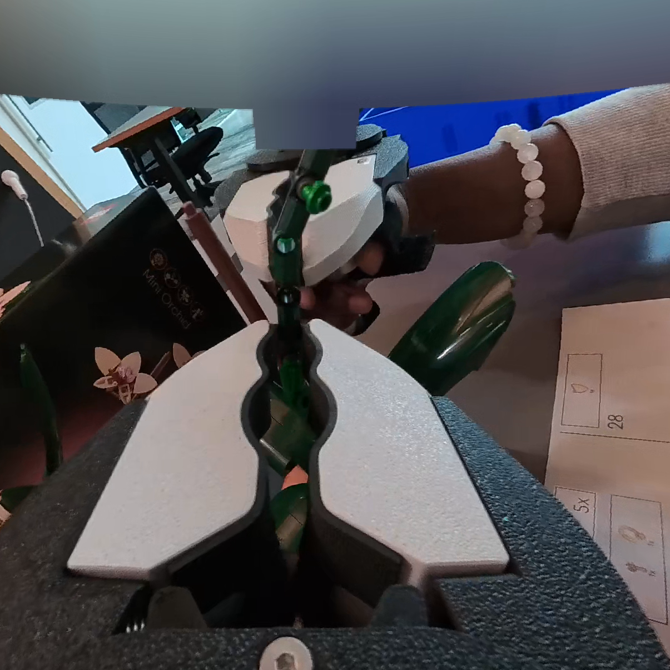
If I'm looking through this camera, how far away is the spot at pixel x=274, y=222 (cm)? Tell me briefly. From the viewpoint of this photo, the spot at pixel x=274, y=222 is 15.5 cm away.
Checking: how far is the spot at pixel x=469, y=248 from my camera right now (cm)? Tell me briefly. From where the picture was taken, the spot at pixel x=469, y=248 is about 41.8 cm away.
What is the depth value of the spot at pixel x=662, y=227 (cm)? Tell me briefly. The camera is separated from the spot at pixel x=662, y=227 by 34.5 cm.
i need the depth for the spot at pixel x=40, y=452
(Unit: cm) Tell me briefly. The spot at pixel x=40, y=452 sits 18.9 cm from the camera.
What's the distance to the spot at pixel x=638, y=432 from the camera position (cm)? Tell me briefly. The range from the camera to the spot at pixel x=638, y=432 is 24.4 cm.
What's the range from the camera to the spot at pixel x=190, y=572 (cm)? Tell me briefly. The spot at pixel x=190, y=572 lies at roughly 6.2 cm from the camera.
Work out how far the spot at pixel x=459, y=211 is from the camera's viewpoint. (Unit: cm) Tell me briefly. Along the camera's viewing axis, the spot at pixel x=459, y=211 is 28.7 cm out.
